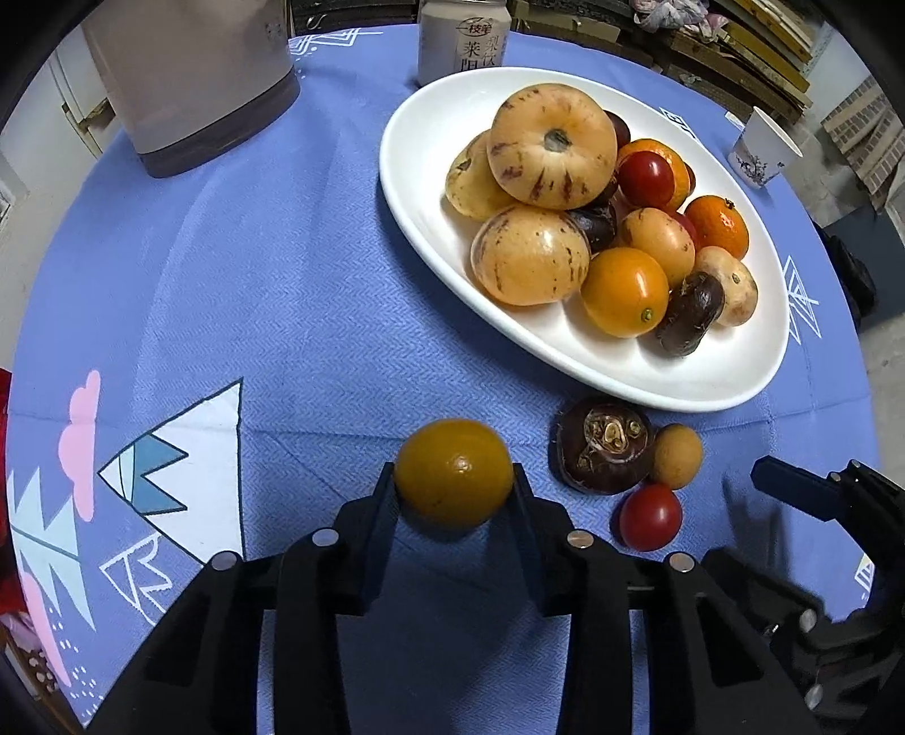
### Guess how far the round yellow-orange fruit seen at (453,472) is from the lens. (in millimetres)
96 millimetres.

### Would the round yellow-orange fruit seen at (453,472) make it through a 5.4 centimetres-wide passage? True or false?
True.

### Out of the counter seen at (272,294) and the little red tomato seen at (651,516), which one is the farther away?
The counter.

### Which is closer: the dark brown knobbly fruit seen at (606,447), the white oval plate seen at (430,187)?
The dark brown knobbly fruit.

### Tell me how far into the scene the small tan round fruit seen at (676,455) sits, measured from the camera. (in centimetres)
11.5 centimetres.

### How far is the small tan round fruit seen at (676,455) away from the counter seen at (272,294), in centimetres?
18.7 centimetres.

